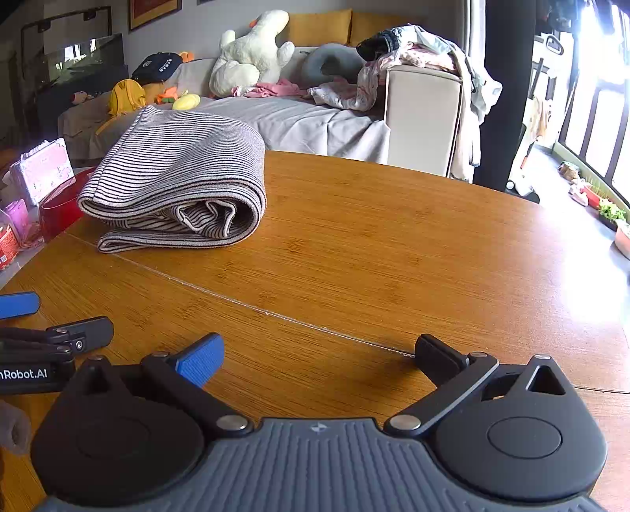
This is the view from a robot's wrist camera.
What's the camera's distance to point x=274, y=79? The distance between the lens and point x=274, y=79 is 127.7 cm.
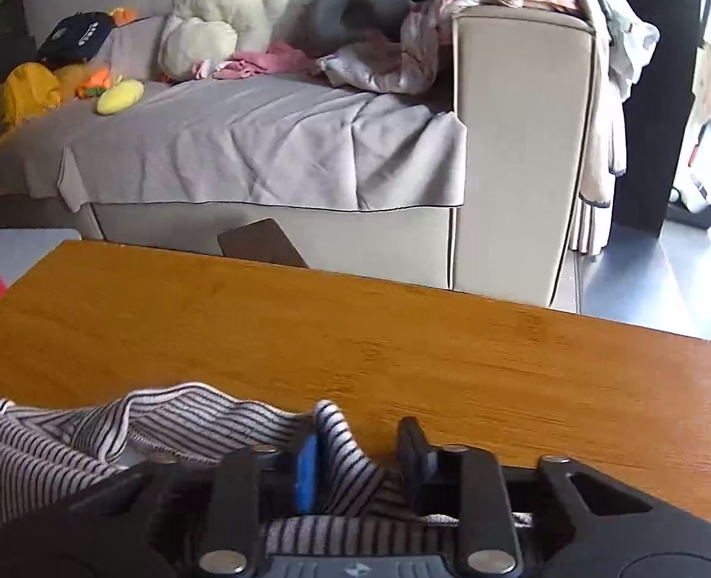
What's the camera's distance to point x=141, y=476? The distance between the lens and point x=141, y=476 is 7.7 cm.
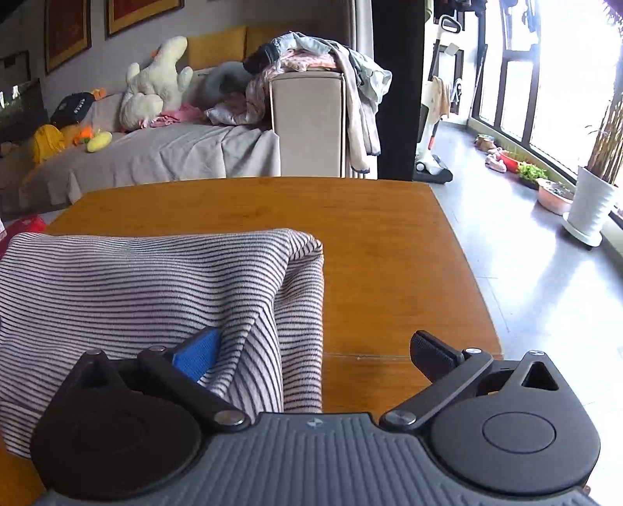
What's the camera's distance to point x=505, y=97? The distance between the lens and point x=505, y=97 is 231.1 cm.
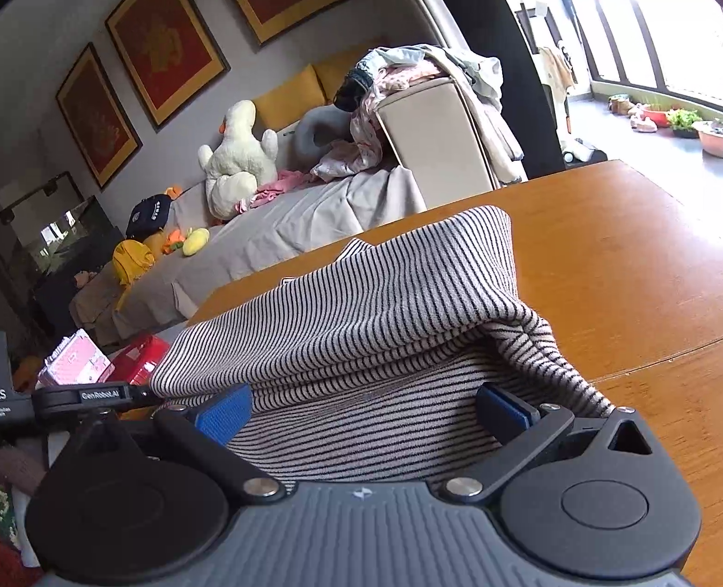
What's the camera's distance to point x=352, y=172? The distance between the lens and point x=352, y=172 is 105.7 cm.
